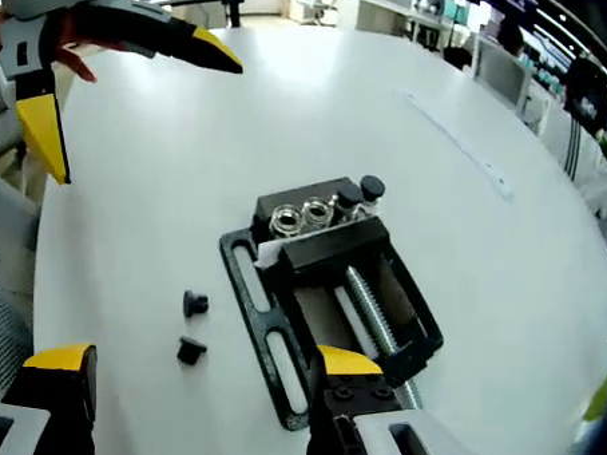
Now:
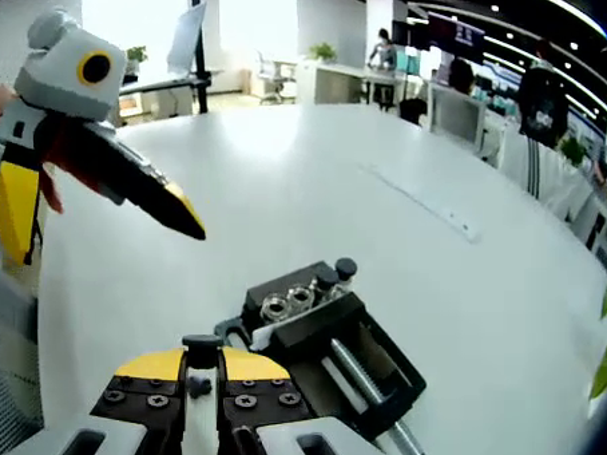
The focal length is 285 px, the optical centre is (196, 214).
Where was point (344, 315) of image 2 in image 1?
[364, 241]
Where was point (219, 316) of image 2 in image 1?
[228, 228]
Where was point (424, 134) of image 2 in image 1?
[467, 79]
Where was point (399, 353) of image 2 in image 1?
[419, 299]
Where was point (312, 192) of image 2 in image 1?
[344, 110]
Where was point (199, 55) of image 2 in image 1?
out of view
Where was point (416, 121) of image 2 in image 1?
[459, 67]
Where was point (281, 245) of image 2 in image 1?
[305, 159]
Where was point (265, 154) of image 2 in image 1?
[297, 69]
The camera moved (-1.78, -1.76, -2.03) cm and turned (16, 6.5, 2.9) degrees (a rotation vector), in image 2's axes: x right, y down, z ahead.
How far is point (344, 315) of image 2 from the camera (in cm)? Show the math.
Match in image 1: (364, 241)
Lens distortion: too large to triangulate
Estimated depth ≈ 18.6 cm
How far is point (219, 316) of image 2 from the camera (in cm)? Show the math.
Match in image 1: (228, 228)
Lens distortion: small
Corrected for the turn = (228, 228) rotated by (-16, -6.5, -2.9) degrees = (199, 310)
Disparity in x = 199 − 219 = -20 px
Pixels from centre = 199 − 196 = 3 px
Depth = (focal length × move right − pixels from centre × move ahead) / disparity = (285 × (-1.78) − 3 × (-2.03)) / (-20) = (-507.3 − (-6.09)) / (-20) = -501.21 / (-20) = 25.1 cm
